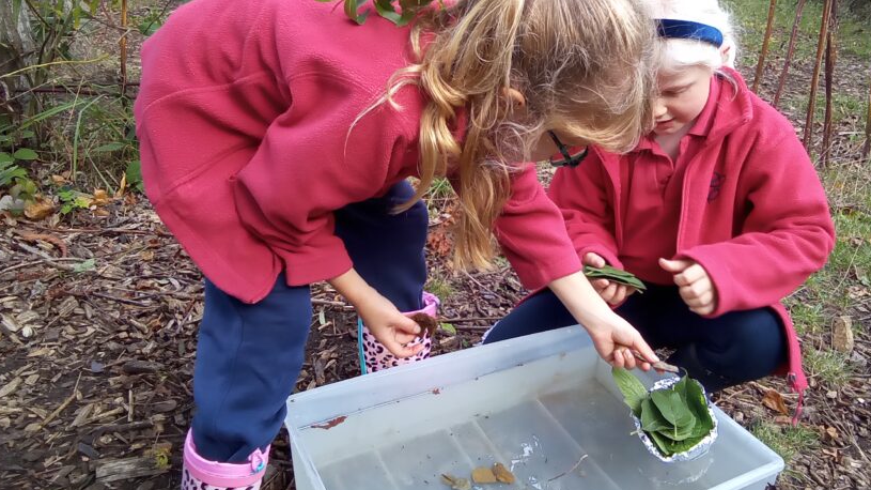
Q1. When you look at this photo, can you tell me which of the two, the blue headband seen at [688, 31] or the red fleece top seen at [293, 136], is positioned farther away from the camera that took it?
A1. blue headband

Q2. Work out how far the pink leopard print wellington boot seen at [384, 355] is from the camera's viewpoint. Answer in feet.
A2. 4.3

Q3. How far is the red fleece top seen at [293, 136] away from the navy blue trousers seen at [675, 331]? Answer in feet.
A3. 2.1

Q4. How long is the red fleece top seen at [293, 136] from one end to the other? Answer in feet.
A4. 1.5

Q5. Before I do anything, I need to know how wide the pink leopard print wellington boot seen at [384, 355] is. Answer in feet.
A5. 0.3

